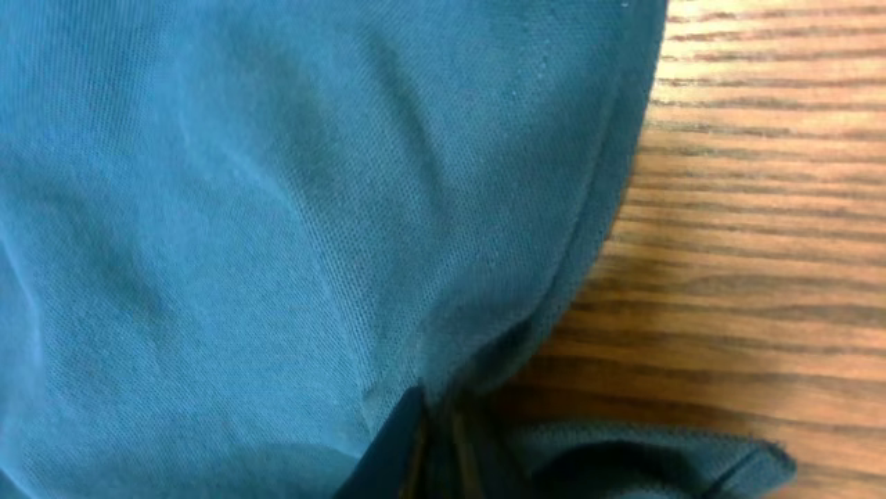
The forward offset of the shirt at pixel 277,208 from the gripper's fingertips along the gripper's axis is 4 cm.
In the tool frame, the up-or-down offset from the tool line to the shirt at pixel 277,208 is 3 cm up.
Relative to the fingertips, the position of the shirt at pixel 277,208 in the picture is higher.
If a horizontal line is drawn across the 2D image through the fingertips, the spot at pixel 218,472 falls below it.
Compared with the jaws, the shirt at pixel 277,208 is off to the left.
